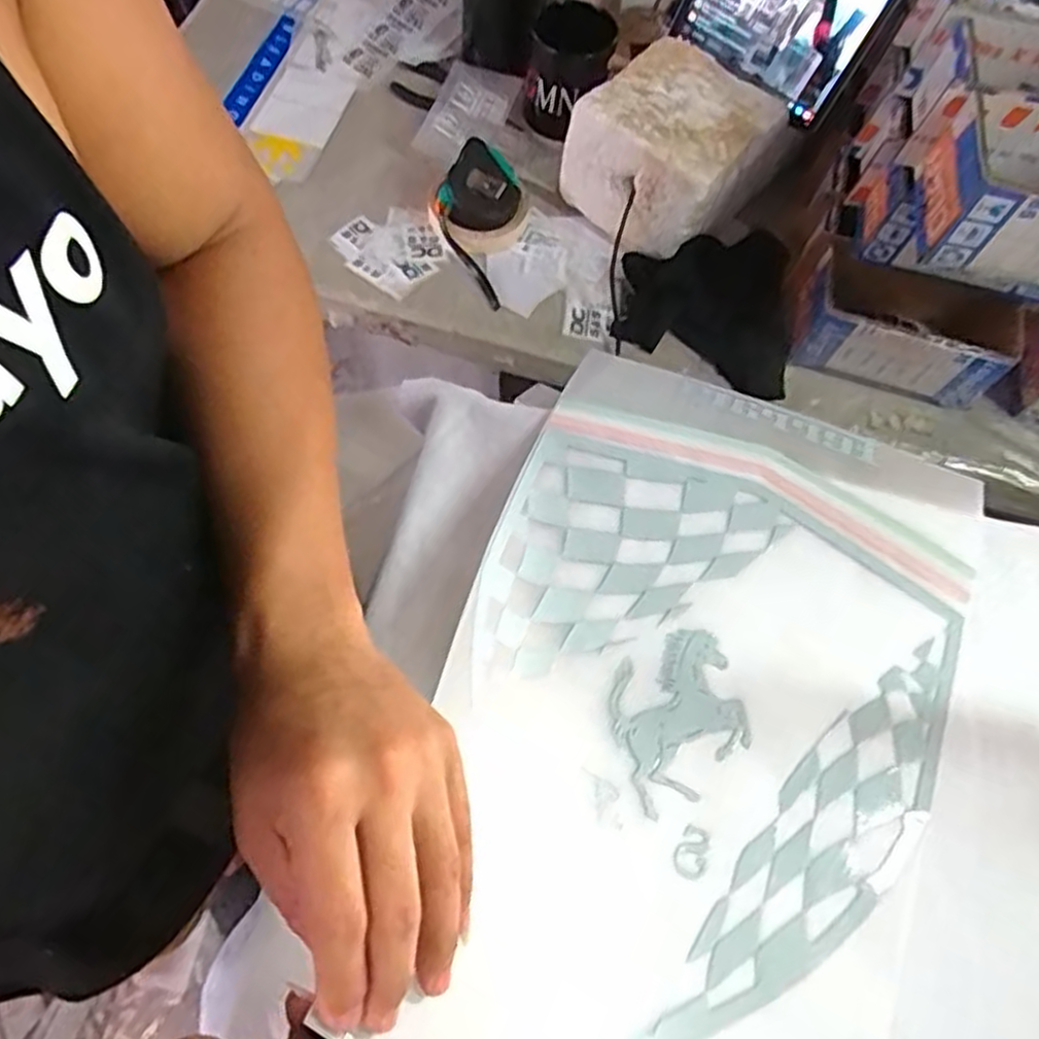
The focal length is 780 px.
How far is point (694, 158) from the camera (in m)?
0.66
